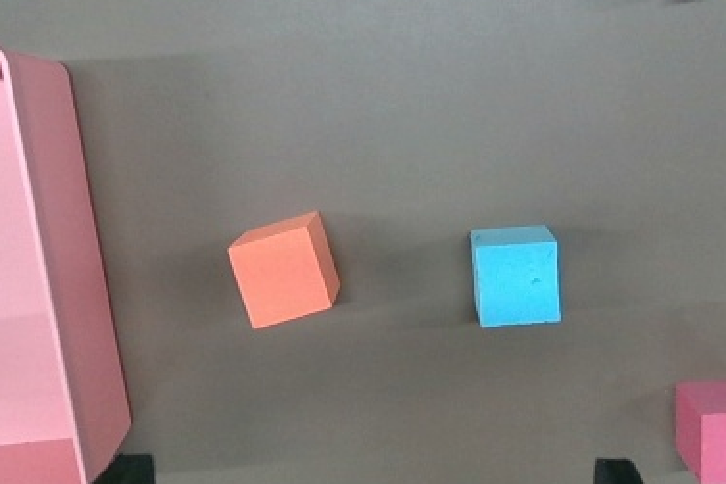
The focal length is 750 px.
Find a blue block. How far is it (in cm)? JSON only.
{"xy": [515, 258], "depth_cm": 52.1}
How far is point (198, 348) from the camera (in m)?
0.599
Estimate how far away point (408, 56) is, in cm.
56.2
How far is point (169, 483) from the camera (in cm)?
61.7
